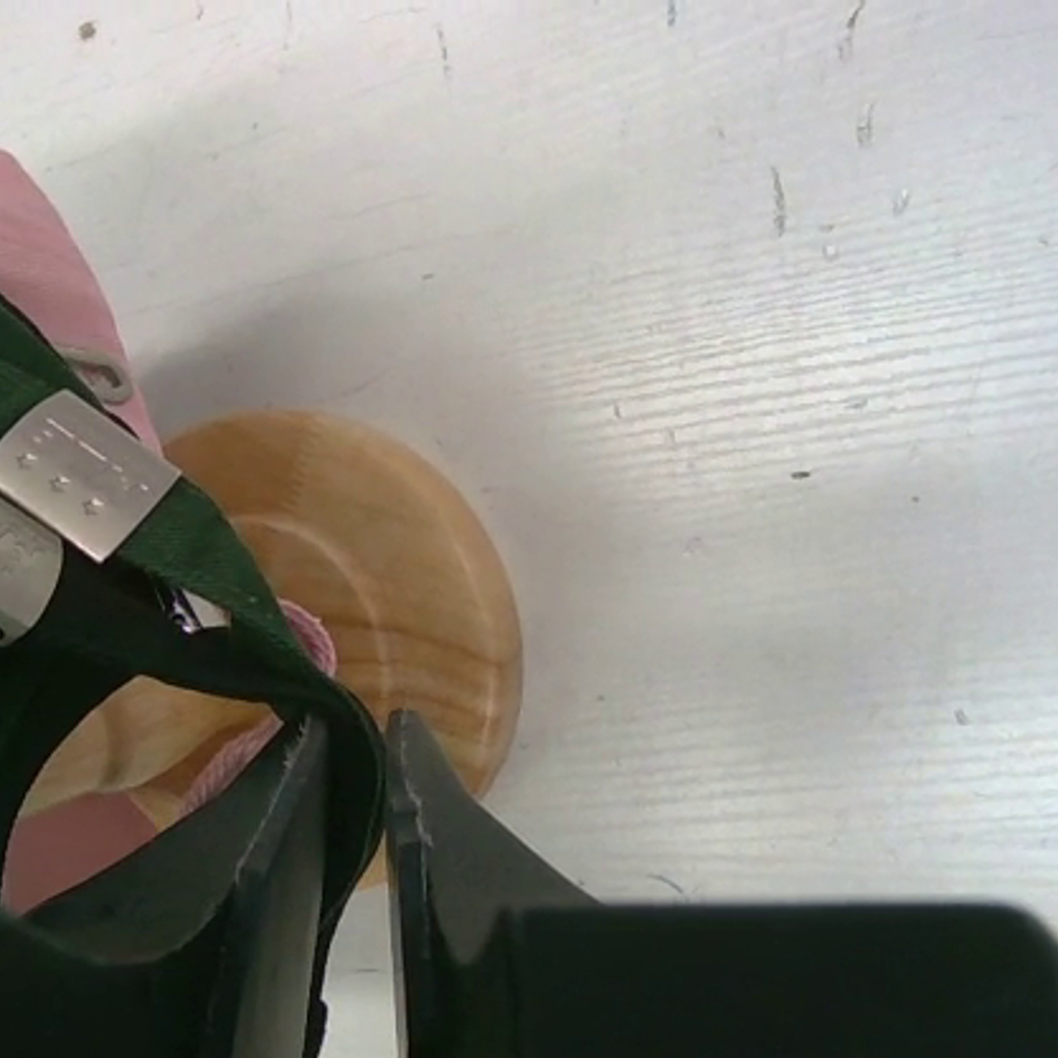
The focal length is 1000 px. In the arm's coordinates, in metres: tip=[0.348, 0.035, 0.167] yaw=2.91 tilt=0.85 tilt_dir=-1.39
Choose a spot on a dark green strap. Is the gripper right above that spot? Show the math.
Dark green strap: at (158, 534)
Where the gripper would land: (366, 730)
Error right in the picture ≈ -0.024 m
Error up in the picture ≈ 0.029 m
Picture right, in the arm's axes = (cos(yaw), sin(yaw)) = (cos(2.91), sin(2.91)) = (-0.973, 0.230)
Picture up, in the arm's axes = (-sin(yaw), cos(yaw)) = (-0.230, -0.973)
Move = error right × picture right + error up × picture up = -0.024 × (-0.973, 0.230) + 0.029 × (-0.230, -0.973) = (0.017, -0.034) m
New position = tip + move = (0.348, 0.035) + (0.017, -0.034) = (0.365, 0.001) m
Distance to move = √(0.017² + (-0.034)²) = 0.038 m
Lined up (within 0.02 m)? 0.038 ≥ 0.02, so no
